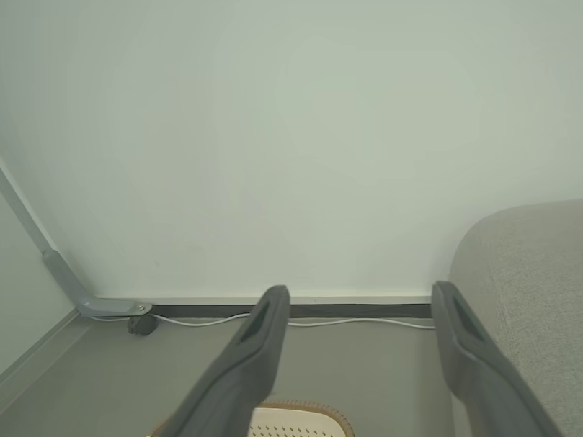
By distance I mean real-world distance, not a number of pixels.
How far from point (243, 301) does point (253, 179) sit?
0.339 m

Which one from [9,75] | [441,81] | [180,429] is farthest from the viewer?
[9,75]

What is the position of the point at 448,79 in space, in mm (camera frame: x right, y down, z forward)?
(251, -225, 562)

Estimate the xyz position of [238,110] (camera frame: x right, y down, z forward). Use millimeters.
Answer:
(-92, -195, 701)

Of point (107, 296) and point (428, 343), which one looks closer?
point (428, 343)

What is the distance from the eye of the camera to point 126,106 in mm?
768

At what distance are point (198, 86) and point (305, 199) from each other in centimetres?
27.7

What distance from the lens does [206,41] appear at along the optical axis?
662mm

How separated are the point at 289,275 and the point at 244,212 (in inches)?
7.17

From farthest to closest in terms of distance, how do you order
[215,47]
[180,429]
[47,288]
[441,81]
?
1. [47,288]
2. [215,47]
3. [441,81]
4. [180,429]

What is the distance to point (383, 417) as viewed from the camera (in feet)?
1.944

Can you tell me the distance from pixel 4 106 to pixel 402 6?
0.820m

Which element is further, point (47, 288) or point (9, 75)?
point (47, 288)

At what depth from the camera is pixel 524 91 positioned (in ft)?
1.744

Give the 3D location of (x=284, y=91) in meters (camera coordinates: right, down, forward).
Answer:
(-0.010, -0.220, 0.658)

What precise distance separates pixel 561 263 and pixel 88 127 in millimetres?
874

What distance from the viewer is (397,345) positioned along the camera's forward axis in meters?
0.738

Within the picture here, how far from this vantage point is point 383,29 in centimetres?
56.4

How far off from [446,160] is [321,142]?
0.764 feet

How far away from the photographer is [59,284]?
1.015 m

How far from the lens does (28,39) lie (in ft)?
2.499

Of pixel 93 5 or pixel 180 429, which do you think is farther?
pixel 93 5

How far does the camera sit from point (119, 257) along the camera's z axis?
990 millimetres
